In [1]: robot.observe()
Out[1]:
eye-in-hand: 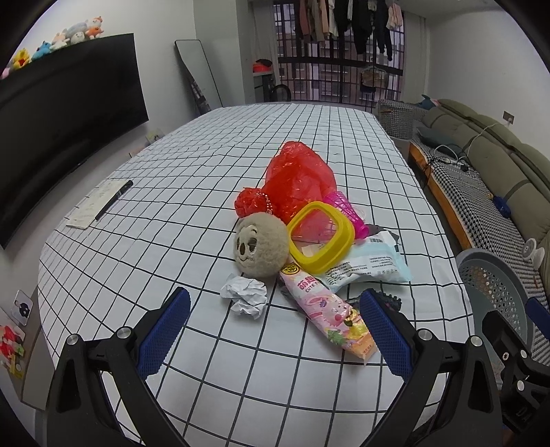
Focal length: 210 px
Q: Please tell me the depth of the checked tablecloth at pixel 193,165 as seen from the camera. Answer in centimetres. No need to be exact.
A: 45 cm, roughly.
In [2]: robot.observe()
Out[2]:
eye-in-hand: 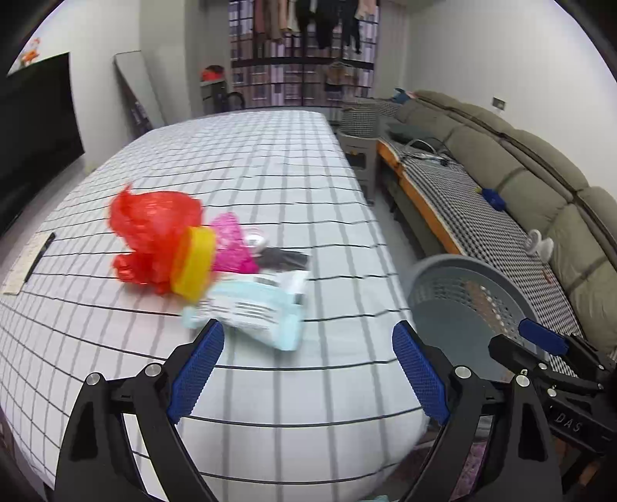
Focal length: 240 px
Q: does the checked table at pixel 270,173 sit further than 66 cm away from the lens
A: no
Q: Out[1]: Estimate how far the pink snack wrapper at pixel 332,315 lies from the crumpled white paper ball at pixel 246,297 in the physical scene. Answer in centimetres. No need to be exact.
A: That's roughly 8 cm.
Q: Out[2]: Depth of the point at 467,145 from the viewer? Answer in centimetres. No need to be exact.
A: Roughly 128 cm from the viewpoint.
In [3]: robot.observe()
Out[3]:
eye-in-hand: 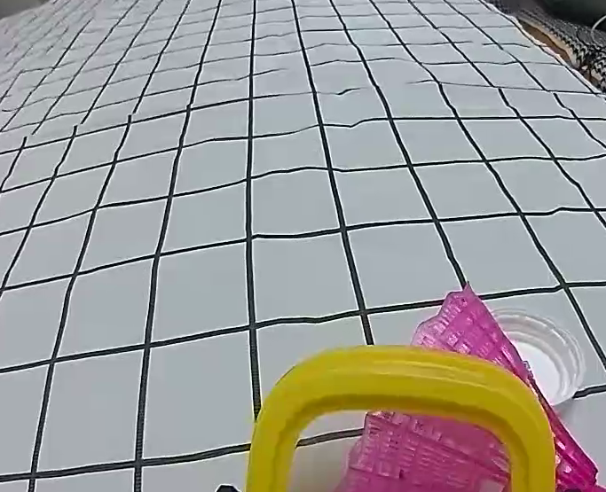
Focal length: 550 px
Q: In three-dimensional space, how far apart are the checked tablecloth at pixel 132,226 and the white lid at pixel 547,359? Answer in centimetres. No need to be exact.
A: I'd say 18 cm.
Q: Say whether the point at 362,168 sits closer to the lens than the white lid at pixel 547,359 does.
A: no
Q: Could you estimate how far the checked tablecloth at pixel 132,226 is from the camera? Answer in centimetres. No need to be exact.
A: Depth: 24 cm.
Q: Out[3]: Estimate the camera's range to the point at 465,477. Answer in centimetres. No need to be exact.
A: Approximately 11 cm.
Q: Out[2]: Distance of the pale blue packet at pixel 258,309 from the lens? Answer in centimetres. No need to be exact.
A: About 17 cm from the camera.
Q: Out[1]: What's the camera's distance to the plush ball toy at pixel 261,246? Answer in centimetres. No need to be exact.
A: The camera is 19 cm from the plush ball toy at pixel 261,246.
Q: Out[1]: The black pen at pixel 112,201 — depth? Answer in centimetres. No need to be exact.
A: I'd estimate 37 cm.
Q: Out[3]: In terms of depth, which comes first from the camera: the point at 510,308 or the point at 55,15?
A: Closer: the point at 510,308
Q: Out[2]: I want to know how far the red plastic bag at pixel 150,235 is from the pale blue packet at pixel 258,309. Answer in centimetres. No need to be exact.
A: Close to 11 cm.
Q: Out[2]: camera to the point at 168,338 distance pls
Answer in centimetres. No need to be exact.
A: About 18 cm.
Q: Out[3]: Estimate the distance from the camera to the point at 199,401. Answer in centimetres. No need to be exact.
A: I'd estimate 16 cm.
